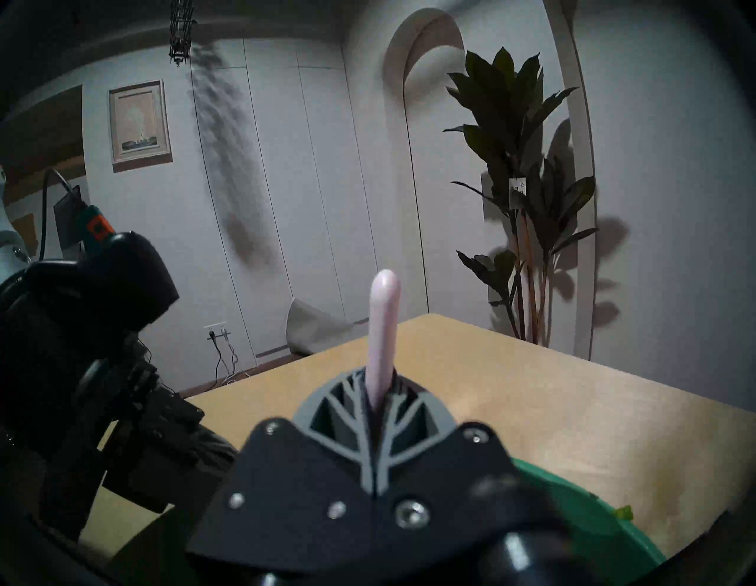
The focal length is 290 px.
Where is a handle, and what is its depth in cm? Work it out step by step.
Location: (382, 328)
Edges: (374, 410), (387, 269)
Span in pixels = √((387 − 374)² + (410 − 269)²) = 142 px
Physical span ≈ 4.9 cm
Depth = focal length × physical span ÷ span in pixels = 290 × 4.9 ÷ 142 = 10.0 cm
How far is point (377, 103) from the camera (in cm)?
198.7
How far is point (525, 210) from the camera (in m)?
1.123
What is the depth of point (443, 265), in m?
2.136
